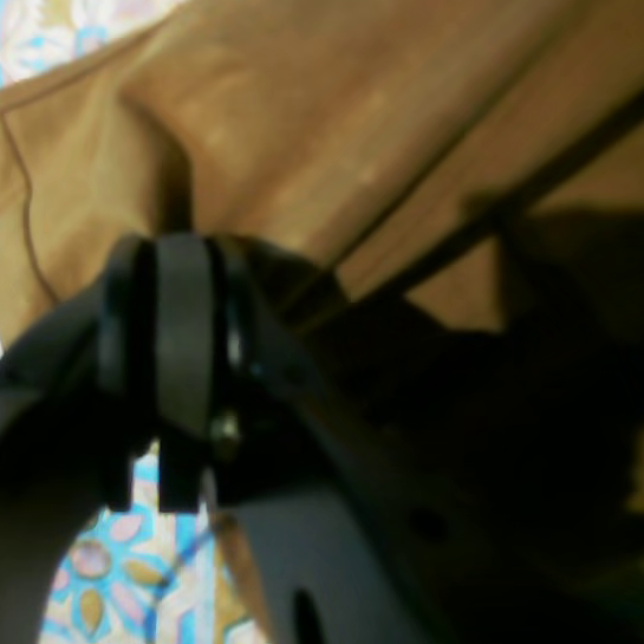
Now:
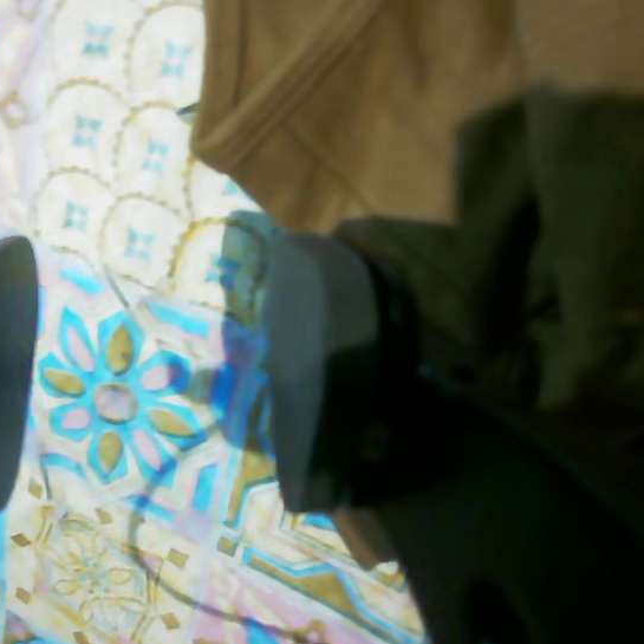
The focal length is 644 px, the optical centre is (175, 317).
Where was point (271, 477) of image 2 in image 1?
[245, 616]
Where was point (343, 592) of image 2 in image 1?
out of view
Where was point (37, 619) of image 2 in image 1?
out of view
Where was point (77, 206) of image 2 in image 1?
hidden
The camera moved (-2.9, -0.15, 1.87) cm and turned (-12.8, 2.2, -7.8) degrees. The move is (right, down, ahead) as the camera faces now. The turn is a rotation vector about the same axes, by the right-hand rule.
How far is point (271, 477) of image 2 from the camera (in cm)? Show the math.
Match in image 1: (245, 616)
Lens distortion: small
With the camera's turn undone = (245, 616) rotated by (12.8, -2.2, 7.8) degrees = (187, 459)
Shift in x = 187 - 271 = -84 px
Pixels from centre = 187 - 175 = 12 px
Depth = (focal length × move right - pixels from centre × move ahead) / shift = (644 × (-2.9) - 12 × 1.87) / (-84) = (-1867.6 - 22.44) / (-84) = -1890.04 / (-84) = 22.5 cm
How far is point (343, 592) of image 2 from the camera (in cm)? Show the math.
Match in image 1: out of view, so can't triangulate
Depth by eye ≈ 22.4 cm
